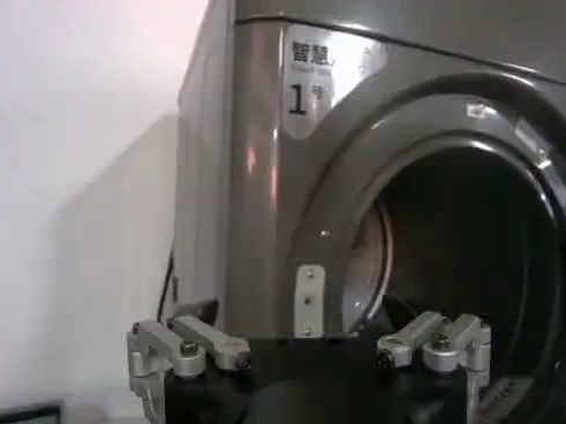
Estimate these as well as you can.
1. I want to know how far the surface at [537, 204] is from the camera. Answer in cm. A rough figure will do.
About 58 cm.
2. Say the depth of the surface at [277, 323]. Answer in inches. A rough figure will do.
About 16 in.
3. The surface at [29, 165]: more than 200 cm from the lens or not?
Nope.
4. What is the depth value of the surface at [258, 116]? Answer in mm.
About 396 mm.
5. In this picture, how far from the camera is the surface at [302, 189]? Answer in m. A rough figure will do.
About 0.40 m.
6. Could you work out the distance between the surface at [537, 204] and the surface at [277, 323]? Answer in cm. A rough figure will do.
About 46 cm.
